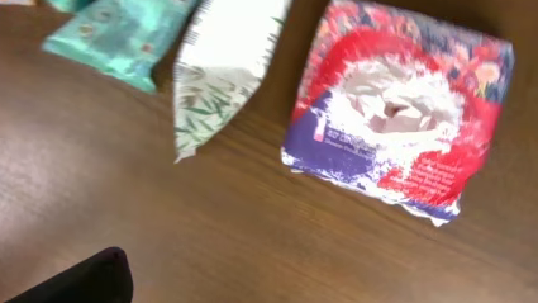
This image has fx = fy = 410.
To grasp the teal pouch located at 117,38, the jaws have to slide left.
The teal pouch located at 117,38 sits 321 mm from the camera.
